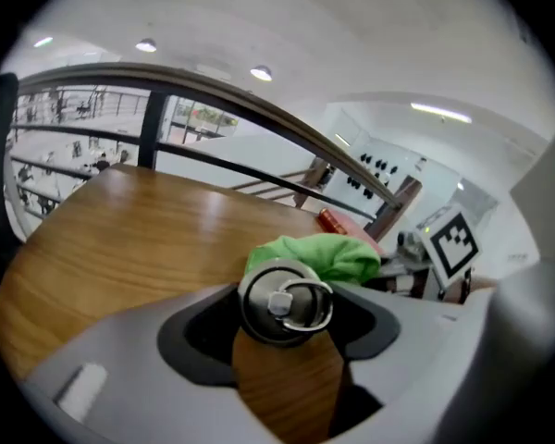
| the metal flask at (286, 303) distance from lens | 86 mm |
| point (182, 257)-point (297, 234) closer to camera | point (182, 257) |
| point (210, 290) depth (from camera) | 88 mm |
